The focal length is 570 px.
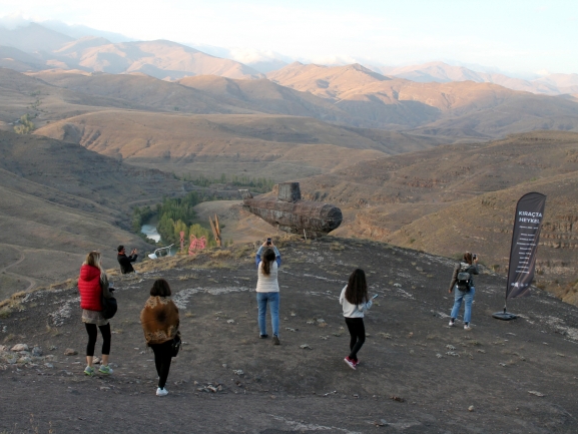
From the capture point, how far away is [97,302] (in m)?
9.57

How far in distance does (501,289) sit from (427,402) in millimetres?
14390

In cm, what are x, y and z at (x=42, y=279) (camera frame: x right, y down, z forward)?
(-1907, 481, 4343)

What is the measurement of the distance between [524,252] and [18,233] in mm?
54690

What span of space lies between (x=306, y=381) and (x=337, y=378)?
0.63 metres

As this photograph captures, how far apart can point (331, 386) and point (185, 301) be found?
239 inches

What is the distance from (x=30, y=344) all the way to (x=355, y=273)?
7.15 metres

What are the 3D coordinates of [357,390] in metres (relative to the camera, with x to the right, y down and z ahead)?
(1.25, 3.18, 10.44)

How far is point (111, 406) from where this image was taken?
8369mm

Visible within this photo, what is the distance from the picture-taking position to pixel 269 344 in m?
12.3

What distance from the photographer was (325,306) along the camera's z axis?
1626cm

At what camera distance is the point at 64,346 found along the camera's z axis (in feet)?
39.2

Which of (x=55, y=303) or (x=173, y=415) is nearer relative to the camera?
(x=173, y=415)

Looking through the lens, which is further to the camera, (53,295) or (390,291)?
(390,291)

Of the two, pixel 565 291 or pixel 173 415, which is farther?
pixel 565 291

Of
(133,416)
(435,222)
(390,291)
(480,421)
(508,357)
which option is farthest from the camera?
(435,222)

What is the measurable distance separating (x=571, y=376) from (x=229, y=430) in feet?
28.8

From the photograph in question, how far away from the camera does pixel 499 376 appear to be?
12.3 metres

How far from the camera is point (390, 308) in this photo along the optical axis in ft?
56.9

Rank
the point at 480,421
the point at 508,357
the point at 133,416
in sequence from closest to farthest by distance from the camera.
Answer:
the point at 133,416, the point at 480,421, the point at 508,357

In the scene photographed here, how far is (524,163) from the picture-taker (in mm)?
78483

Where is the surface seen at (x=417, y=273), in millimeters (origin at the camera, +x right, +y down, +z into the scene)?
(5165, 2263, 22990)

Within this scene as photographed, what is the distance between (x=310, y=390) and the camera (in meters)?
10.3
